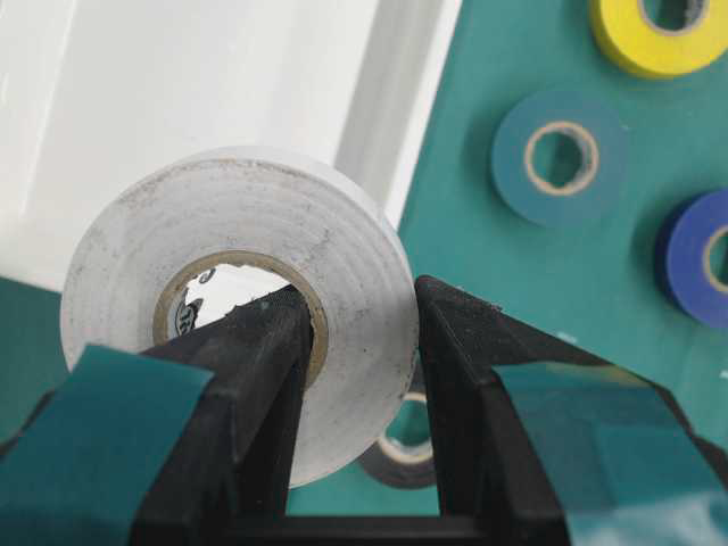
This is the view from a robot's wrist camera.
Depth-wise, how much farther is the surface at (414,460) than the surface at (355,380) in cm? 24.3 cm.
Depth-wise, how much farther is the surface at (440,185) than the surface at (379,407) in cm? 23.8 cm.
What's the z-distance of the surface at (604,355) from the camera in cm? 40.2 cm.
